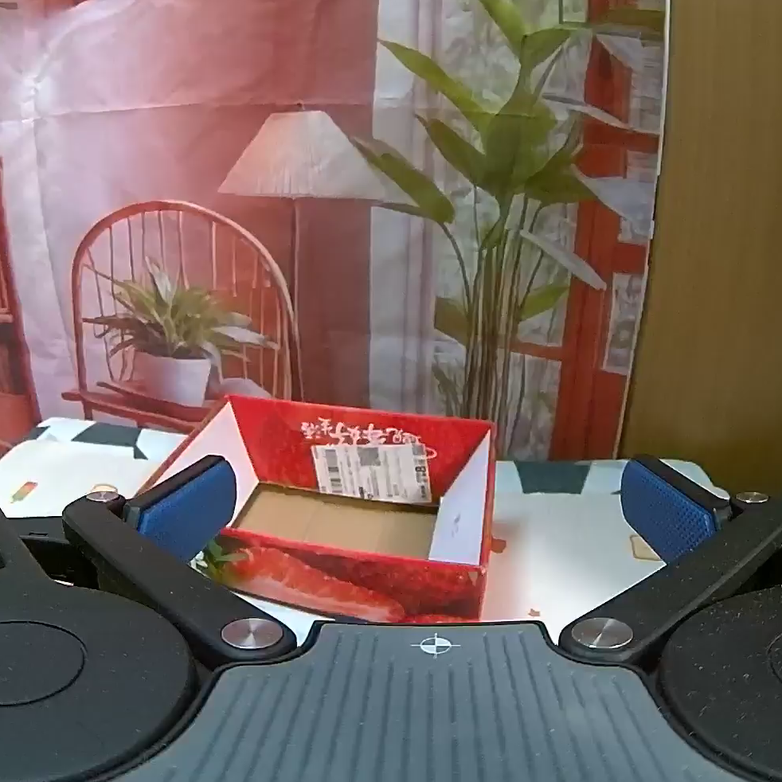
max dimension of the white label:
5.2 inches
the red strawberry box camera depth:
26.3 inches
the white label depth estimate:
26.3 inches
